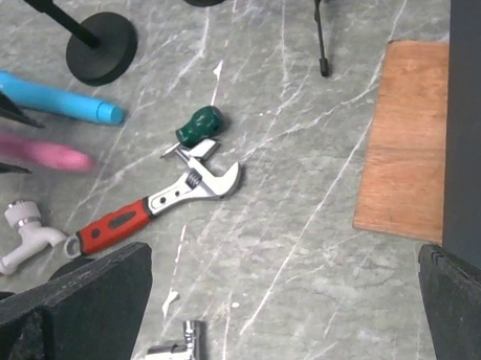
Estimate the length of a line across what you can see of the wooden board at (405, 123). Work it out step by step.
True size ≈ 22.1 cm
Endpoints: (397, 235), (412, 41)
Size in pixels = sqrt((412 - 397)^2 + (235 - 41)^2) = 195 px
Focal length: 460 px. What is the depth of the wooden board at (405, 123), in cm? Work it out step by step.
Depth = focal length * true size / size in pixels = 460 * 22.1 / 195 = 52.1 cm
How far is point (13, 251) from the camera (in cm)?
58.0
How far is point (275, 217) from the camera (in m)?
0.521
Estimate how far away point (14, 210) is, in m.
0.578
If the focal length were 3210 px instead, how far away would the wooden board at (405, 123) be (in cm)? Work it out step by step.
Depth = focal length * true size / size in pixels = 3210 * 22.1 / 195 = 363.8 cm
